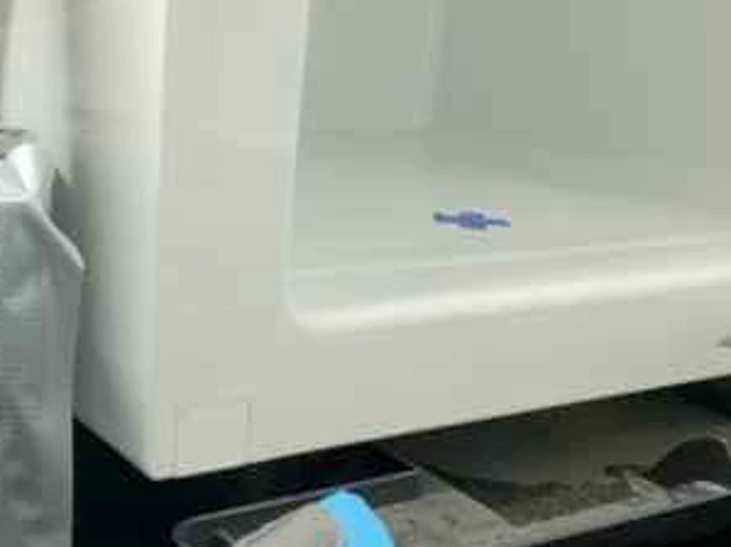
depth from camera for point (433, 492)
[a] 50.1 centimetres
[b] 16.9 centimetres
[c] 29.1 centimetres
c
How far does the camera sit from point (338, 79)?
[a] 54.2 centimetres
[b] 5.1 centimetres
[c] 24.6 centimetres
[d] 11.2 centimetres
a
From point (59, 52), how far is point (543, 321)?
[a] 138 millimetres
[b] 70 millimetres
a
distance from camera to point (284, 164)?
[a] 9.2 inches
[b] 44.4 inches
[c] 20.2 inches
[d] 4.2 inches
a
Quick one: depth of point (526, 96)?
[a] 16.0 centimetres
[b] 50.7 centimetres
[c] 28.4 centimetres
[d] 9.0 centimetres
b
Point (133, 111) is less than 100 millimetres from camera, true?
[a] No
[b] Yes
a
